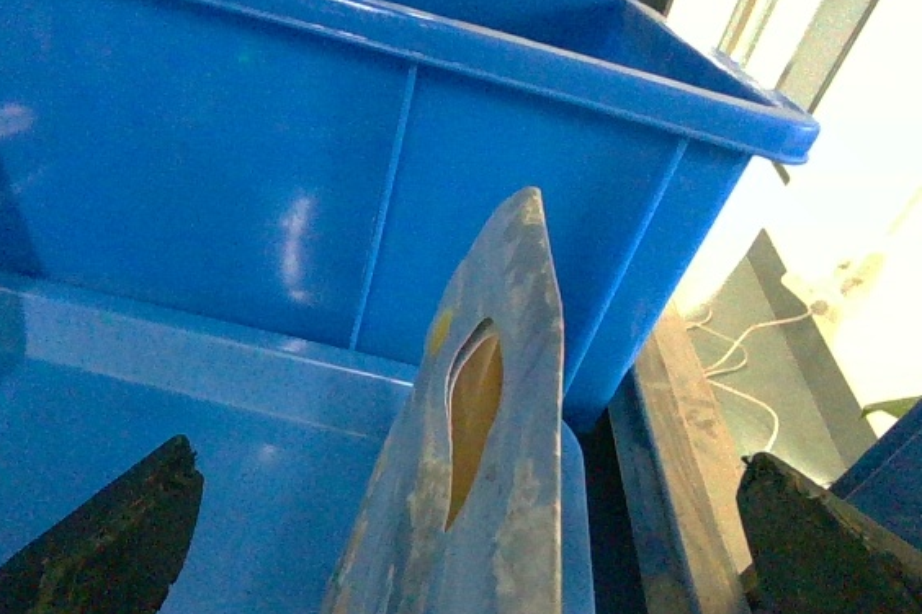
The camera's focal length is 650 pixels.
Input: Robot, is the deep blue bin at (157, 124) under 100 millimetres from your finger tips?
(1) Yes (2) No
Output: 2
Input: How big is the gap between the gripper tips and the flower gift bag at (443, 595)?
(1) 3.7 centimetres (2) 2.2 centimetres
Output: 2
